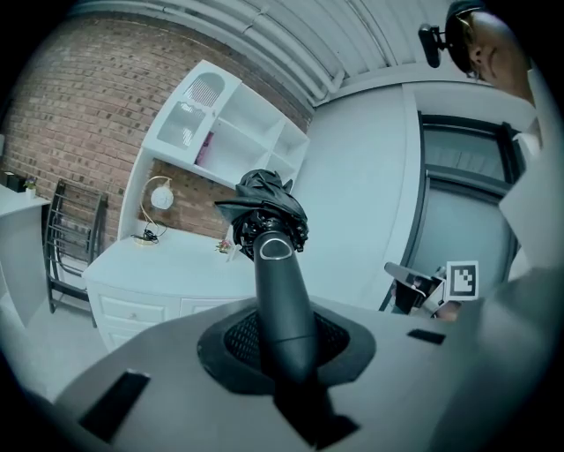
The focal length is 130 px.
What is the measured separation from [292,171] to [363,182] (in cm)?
56.5

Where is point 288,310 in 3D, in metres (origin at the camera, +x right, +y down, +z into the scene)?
(0.004, 0.054, 0.078)

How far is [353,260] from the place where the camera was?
2.414ft

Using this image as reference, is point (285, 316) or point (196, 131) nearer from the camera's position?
point (285, 316)

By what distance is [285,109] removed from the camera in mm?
1143

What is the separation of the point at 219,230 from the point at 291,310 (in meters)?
1.176

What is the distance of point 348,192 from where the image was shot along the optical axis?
0.869 meters

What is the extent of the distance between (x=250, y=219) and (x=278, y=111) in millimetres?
1098

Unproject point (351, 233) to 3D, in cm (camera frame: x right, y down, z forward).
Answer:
(43.9, 3.8, 79.1)

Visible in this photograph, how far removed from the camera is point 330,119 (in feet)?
3.755

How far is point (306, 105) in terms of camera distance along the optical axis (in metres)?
1.277

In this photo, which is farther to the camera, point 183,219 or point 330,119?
point 330,119

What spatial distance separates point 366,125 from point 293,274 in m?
1.345

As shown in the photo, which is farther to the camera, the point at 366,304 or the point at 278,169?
the point at 278,169

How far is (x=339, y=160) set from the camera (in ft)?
3.205

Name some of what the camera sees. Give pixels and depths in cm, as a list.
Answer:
- bunched canopy (262, 204): 11.8 cm

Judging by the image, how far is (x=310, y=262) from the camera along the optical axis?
3.144 feet

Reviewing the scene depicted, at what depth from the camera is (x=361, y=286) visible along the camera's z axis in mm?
660
